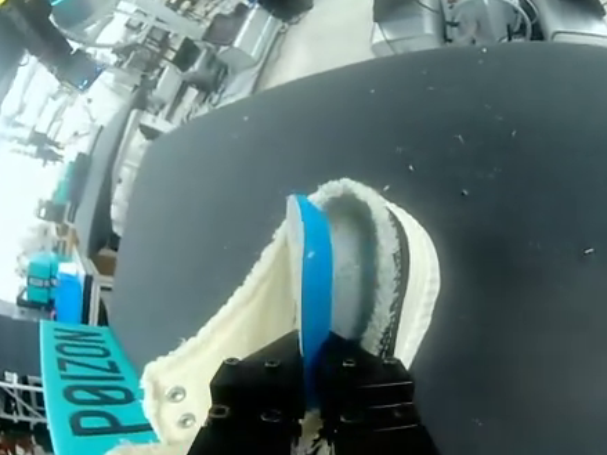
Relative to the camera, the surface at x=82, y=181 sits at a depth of 156.9 cm.
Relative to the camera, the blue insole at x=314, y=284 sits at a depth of 10.3 cm.
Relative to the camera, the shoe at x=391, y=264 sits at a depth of 10.2 cm.
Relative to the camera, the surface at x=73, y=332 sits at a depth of 38.3 cm.
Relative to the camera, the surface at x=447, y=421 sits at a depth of 11.1 cm.
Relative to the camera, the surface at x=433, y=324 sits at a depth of 13.2 cm.
